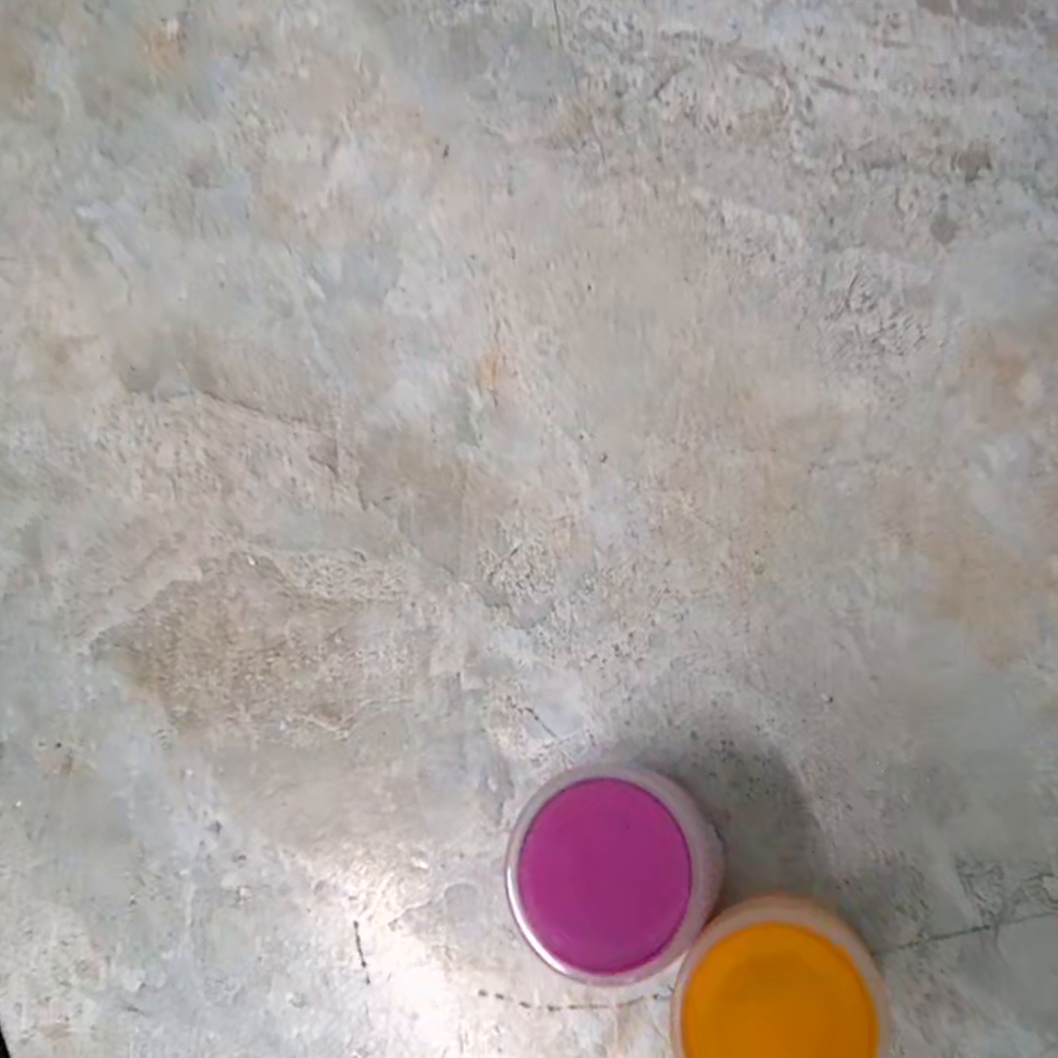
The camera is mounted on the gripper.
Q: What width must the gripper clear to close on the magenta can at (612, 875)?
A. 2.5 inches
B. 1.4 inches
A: B.
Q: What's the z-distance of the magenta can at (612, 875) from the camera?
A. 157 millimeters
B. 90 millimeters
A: A.
